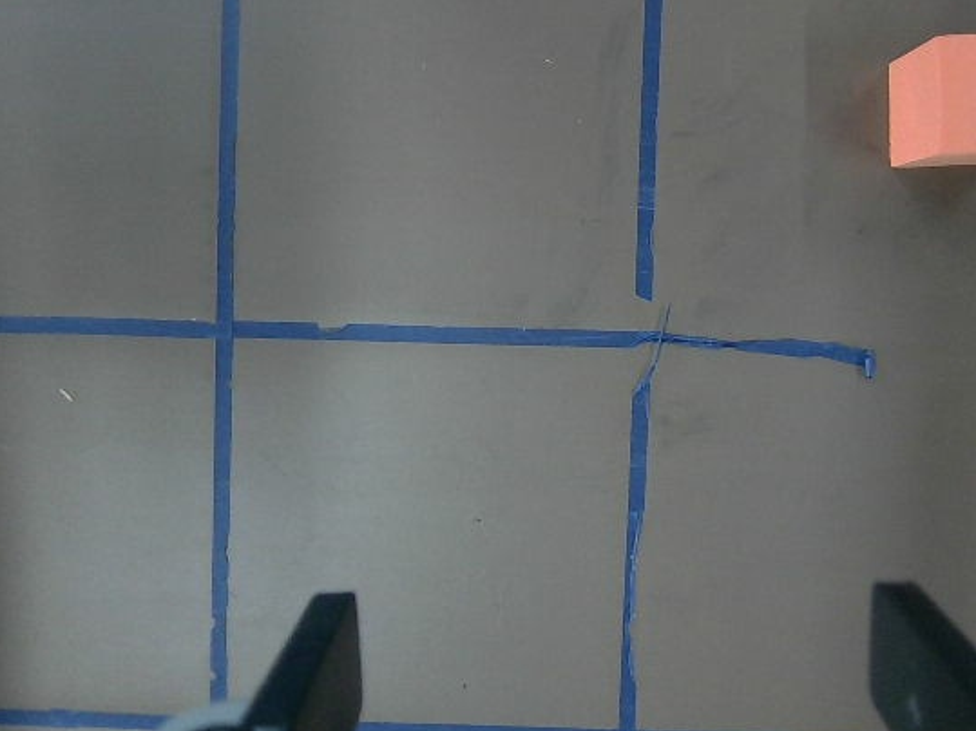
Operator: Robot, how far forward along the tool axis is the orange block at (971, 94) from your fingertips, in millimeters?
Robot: ~285 millimeters
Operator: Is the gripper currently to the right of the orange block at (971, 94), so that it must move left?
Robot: No
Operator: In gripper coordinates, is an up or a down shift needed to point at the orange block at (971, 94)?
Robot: Up
